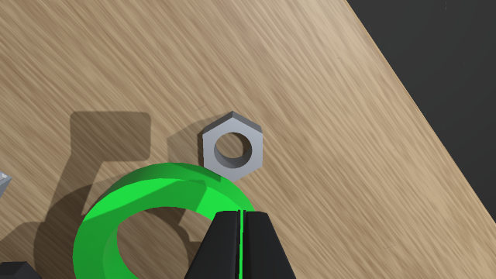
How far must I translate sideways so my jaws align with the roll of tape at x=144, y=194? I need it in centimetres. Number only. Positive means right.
-5.3
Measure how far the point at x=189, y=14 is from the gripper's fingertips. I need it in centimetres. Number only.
12.4
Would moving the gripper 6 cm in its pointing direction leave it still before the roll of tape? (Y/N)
Y.
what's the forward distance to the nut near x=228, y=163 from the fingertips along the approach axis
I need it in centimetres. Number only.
9.3
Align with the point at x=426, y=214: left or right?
right
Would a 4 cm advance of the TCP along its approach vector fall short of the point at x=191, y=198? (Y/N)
Y.
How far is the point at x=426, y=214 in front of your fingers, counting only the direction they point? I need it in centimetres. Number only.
10.8
